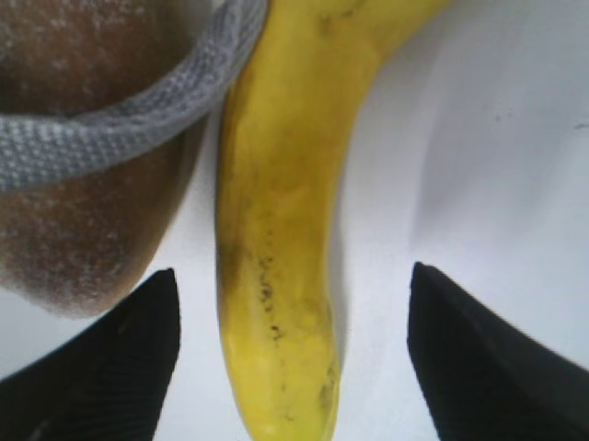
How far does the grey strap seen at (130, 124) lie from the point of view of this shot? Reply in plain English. Measured from the camera, the grey strap seen at (130, 124) is 3.0 inches away.
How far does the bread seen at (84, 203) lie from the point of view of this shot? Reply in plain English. Measured from the camera, the bread seen at (84, 203) is 3.8 inches away.
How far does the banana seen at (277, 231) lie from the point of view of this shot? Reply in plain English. Measured from the camera, the banana seen at (277, 231) is 4.6 inches away.
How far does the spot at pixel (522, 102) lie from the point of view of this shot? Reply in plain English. Measured from the camera, the spot at pixel (522, 102) is 5.4 inches away.
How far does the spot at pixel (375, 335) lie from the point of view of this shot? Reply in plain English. Measured from the camera, the spot at pixel (375, 335) is 6.6 inches away.
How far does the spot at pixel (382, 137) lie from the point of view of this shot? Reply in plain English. Measured from the camera, the spot at pixel (382, 137) is 5.8 inches away.
